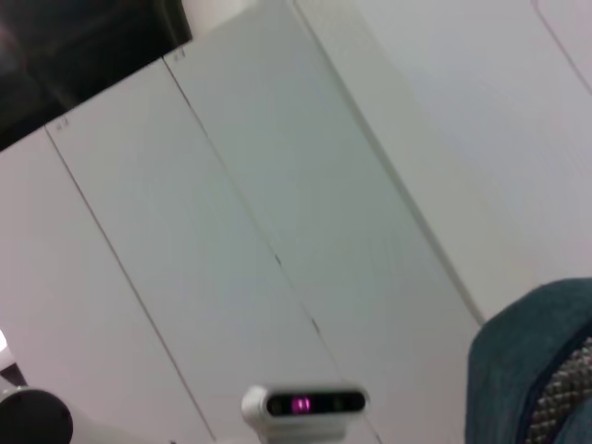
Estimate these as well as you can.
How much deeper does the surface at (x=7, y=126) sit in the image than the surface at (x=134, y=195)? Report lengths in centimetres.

Depth-wise, the surface at (x=7, y=126) exceeds the surface at (x=134, y=195) by 287 cm.

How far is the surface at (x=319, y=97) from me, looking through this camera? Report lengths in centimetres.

From the viewpoint of this photo, the surface at (x=319, y=97) is 144 cm away.

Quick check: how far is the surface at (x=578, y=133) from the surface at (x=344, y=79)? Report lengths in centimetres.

Straight-line distance, the surface at (x=578, y=133) to the surface at (x=344, y=79): 76 cm.

